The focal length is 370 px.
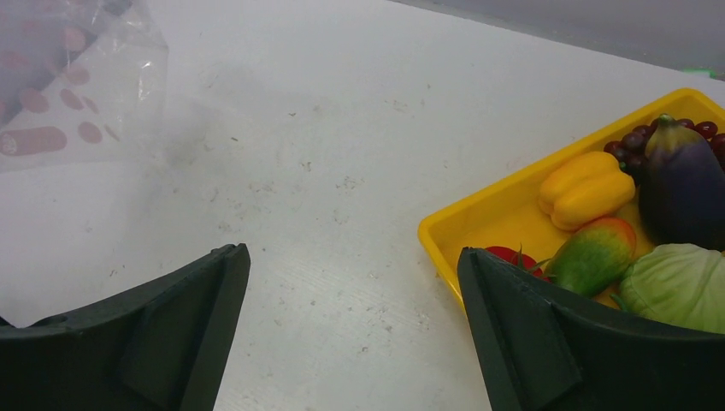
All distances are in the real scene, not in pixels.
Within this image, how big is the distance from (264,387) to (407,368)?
0.152 meters

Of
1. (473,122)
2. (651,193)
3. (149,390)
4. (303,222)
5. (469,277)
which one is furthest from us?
(473,122)

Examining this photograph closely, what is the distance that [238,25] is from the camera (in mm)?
660

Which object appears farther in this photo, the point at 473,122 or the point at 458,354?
the point at 473,122

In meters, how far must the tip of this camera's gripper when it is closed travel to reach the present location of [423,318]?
0.285

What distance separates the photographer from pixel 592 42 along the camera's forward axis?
1.849 ft

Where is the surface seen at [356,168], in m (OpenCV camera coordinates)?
(-0.005, -0.049, 0.498)

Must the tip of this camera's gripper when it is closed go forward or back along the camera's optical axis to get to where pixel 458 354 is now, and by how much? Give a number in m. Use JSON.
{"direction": "forward", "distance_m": 0.235}

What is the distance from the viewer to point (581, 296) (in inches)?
3.53

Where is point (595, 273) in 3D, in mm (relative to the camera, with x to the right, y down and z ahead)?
(224, 65, 349)

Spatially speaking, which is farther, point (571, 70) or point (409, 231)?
point (571, 70)

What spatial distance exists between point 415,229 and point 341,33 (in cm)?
37.1

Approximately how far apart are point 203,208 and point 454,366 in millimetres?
367

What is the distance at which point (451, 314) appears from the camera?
40.2 cm

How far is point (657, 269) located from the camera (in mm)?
332

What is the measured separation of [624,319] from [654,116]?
467 millimetres

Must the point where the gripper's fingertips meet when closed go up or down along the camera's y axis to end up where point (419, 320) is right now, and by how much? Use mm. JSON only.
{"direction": "down", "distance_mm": 107}

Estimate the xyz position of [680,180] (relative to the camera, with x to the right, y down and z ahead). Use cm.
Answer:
(30.0, -2.3, 34.3)

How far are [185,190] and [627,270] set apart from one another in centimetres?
53.4

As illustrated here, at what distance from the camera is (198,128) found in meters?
0.561

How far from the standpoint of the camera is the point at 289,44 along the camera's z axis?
0.622 m

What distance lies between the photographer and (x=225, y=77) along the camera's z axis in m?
0.603

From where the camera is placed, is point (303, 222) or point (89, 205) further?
point (89, 205)

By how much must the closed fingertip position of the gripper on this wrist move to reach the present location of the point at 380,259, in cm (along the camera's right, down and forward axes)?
(2.7, 4.5, 29.0)

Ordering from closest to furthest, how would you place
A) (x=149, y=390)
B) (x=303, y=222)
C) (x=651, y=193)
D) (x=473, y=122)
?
(x=149, y=390)
(x=651, y=193)
(x=303, y=222)
(x=473, y=122)

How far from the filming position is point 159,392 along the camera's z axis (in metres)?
0.083

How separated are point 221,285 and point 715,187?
43.4cm
